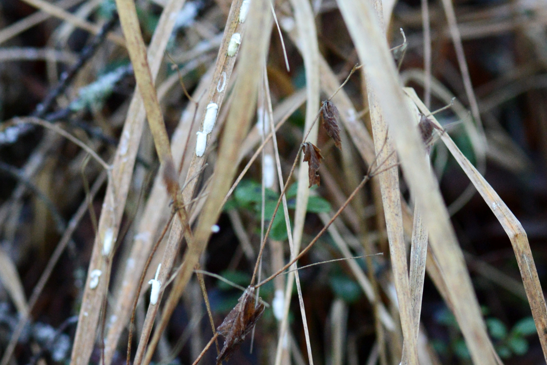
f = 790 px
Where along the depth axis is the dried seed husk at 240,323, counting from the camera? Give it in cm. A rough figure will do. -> 14 cm
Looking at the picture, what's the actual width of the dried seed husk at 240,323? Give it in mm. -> 5 mm
